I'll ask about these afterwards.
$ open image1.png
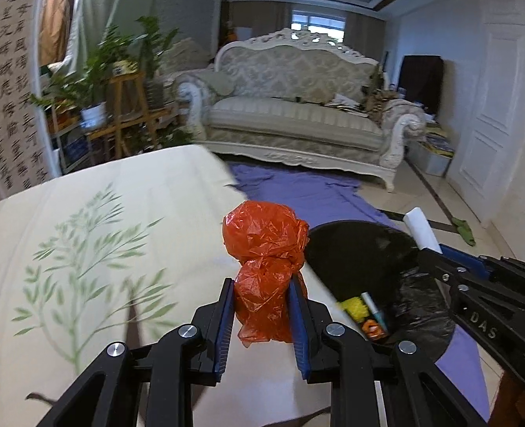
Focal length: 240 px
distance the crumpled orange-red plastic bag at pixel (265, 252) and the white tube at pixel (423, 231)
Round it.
0.14 m

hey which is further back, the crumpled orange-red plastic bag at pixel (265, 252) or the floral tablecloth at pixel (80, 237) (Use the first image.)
the floral tablecloth

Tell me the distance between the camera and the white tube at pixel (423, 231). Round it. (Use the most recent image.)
0.17 m

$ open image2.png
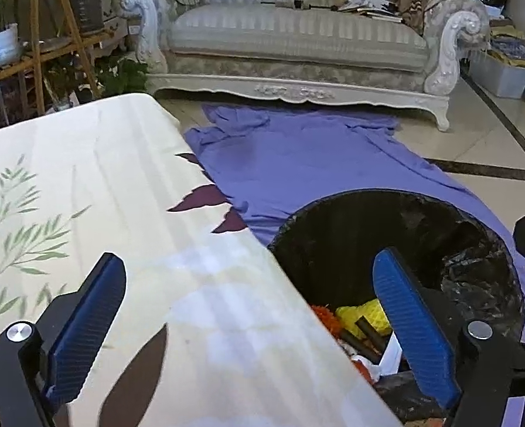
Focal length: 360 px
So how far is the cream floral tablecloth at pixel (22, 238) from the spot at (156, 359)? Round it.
0.16 m

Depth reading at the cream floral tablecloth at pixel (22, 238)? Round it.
0.25 m

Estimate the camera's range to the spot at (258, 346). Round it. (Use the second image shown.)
0.20 m

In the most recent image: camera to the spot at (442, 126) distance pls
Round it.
1.65 m

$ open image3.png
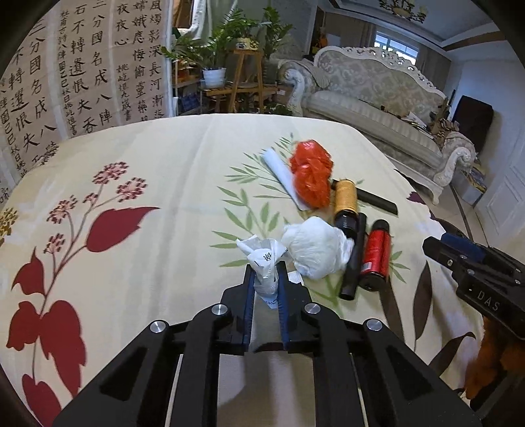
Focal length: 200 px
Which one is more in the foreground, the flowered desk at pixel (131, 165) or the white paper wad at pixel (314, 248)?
the white paper wad

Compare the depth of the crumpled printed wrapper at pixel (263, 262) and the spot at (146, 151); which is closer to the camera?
the crumpled printed wrapper at pixel (263, 262)

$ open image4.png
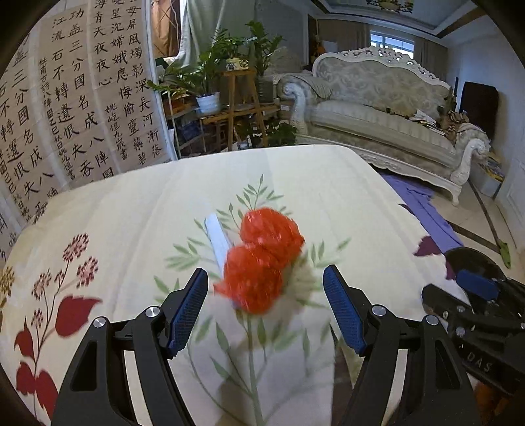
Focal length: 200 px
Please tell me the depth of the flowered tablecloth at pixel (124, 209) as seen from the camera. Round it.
0.24 m

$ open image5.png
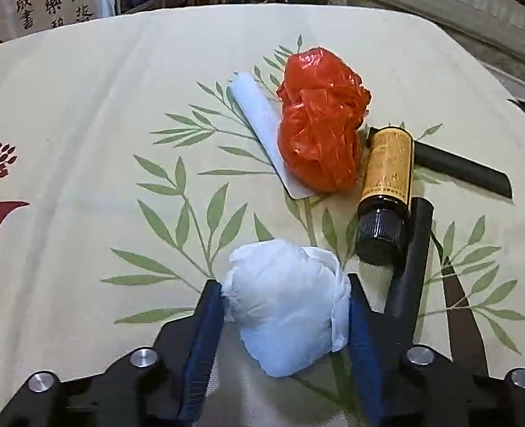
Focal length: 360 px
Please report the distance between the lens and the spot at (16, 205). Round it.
0.16 m

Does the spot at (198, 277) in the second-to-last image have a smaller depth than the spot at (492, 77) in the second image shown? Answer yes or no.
yes

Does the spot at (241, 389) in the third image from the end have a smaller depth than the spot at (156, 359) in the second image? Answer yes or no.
yes

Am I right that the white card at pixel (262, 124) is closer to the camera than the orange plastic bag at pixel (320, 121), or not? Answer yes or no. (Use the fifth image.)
no

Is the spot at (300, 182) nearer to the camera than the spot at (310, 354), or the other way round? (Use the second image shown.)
the spot at (310, 354)

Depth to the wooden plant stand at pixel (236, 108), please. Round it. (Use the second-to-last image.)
1.15 m

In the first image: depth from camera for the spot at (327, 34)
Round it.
1.84 m

